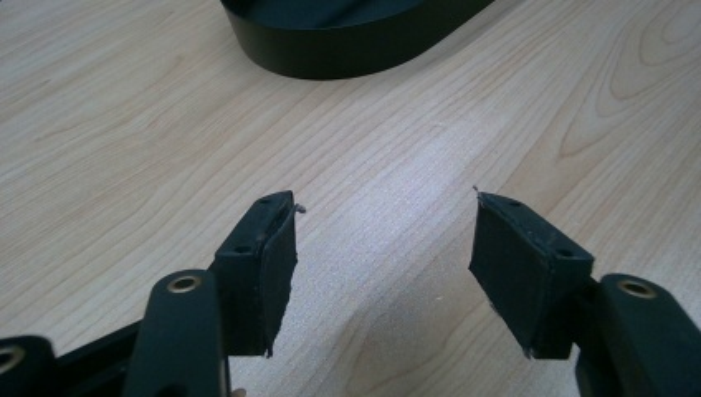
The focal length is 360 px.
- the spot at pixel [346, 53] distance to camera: 189 millimeters.
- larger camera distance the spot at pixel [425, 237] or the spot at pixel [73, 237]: The spot at pixel [73, 237].
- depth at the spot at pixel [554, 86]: 175 millimeters.
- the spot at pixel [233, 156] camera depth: 180 millimeters.
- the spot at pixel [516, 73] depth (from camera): 184 millimeters.
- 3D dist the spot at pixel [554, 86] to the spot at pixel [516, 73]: 20 millimeters.
